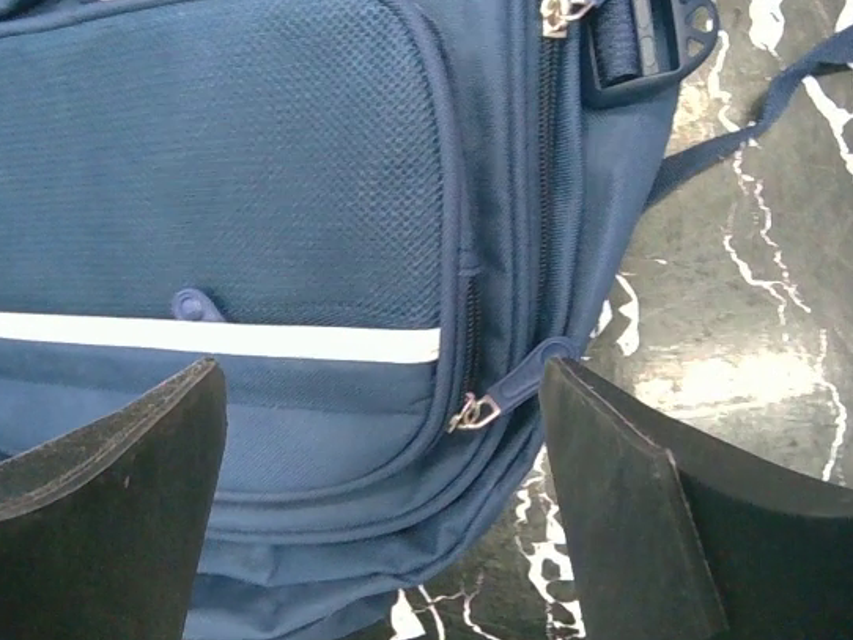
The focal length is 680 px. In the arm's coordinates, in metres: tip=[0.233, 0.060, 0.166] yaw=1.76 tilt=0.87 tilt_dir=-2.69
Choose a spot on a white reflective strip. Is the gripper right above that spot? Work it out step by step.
White reflective strip: at (307, 343)
Spot straight below the gripper: (409, 340)
Gap right in the picture ≈ -0.031 m
Gap up in the picture ≈ -0.003 m
Picture right, in the arm's axes = (cos(yaw), sin(yaw)) = (cos(1.76), sin(1.76)) = (-0.188, 0.982)
Picture up, in the arm's axes = (-sin(yaw), cos(yaw)) = (-0.982, -0.188)
Move = gap right · picture right + gap up · picture up = -0.031 · (-0.188, 0.982) + (-0.003) · (-0.982, -0.188) = (0.009, -0.030) m
Target = tip + move = (0.233, 0.060) + (0.009, -0.030) = (0.242, 0.030) m
Distance to move = √(0.009² + (-0.030)²) = 0.031 m
Lined up (within 0.02 m)? 0.031 ≥ 0.02, so no
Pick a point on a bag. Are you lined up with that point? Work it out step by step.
Bag: at (307, 175)
Spot straight below the gripper: (409, 340)
Gap right in the picture ≈ -0.029 m
Gap up in the picture ≈ 0.045 m
Picture right, in the arm's axes = (cos(yaw), sin(yaw)) = (cos(1.76), sin(1.76)) = (-0.188, 0.982)
Picture up, in the arm's axes = (-sin(yaw), cos(yaw)) = (-0.982, -0.188)
Move = gap right · picture right + gap up · picture up = -0.029 · (-0.188, 0.982) + 0.045 · (-0.982, -0.188) = (-0.039, -0.037) m
Target = tip + move = (0.233, 0.060) + (-0.039, -0.037) = (0.194, 0.023) m
Distance to move = √((-0.039)² + (-0.037)²) = 0.054 m
Lined up (within 0.02 m)? 0.054 ≥ 0.02, so no
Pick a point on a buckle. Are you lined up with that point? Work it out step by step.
Buckle: at (674, 8)
Spot straight below the gripper: (409, 340)
Gap right in the picture ≈ 0.071 m
Gap up in the picture ≈ 0.092 m
Picture right, in the arm's axes = (cos(yaw), sin(yaw)) = (cos(1.76), sin(1.76)) = (-0.188, 0.982)
Picture up, in the arm's axes = (-sin(yaw), cos(yaw)) = (-0.982, -0.188)
Move = gap right · picture right + gap up · picture up = 0.071 · (-0.188, 0.982) + 0.092 · (-0.982, -0.188) = (-0.104, 0.052) m
Target = tip + move = (0.233, 0.060) + (-0.104, 0.052) = (0.129, 0.112) m
Distance to move = √((-0.104)² + 0.052²) = 0.116 m
Lined up (within 0.02 m)? 0.116 ≥ 0.02, so no
